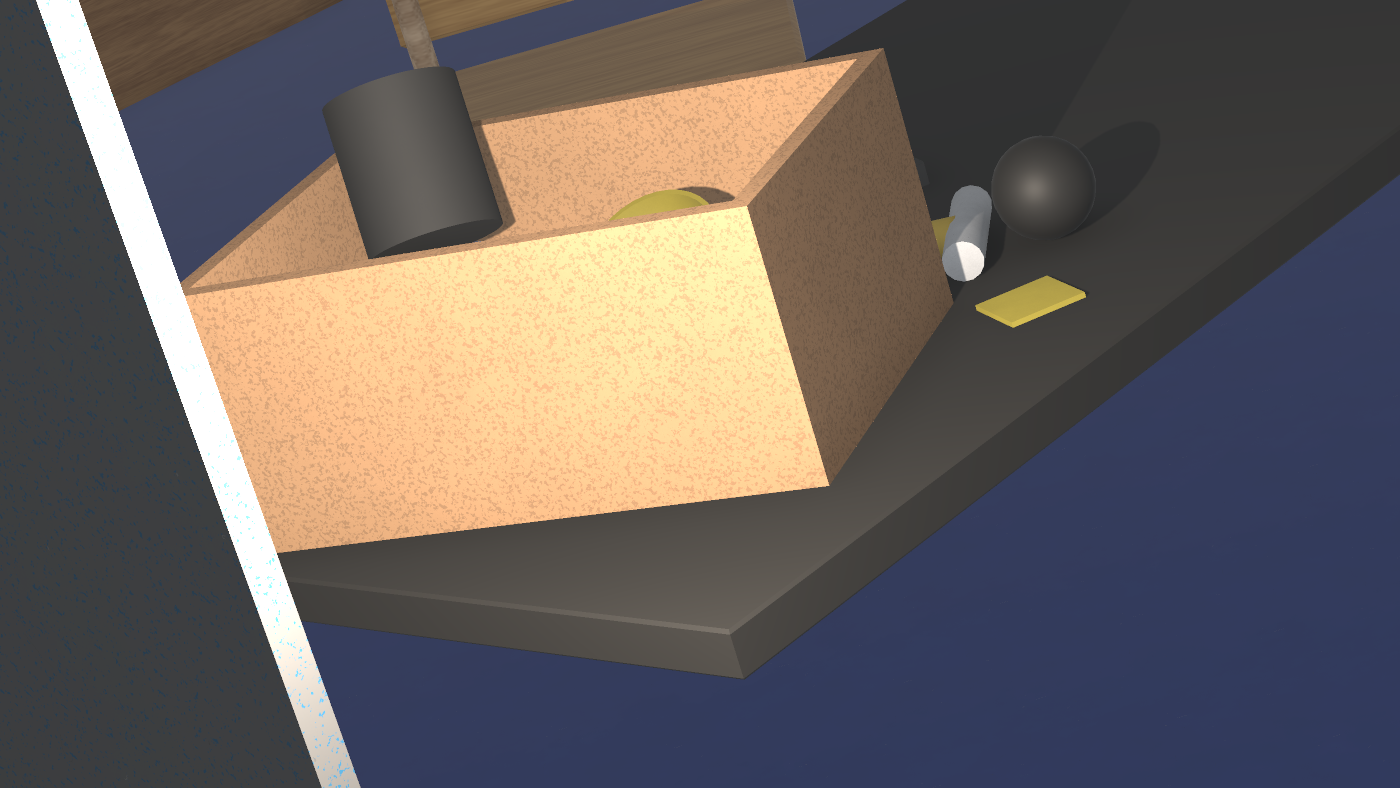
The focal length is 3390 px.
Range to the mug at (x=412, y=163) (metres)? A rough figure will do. 2.0 m
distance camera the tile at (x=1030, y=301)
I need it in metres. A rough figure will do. 2.1 m
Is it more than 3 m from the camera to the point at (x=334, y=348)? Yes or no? no
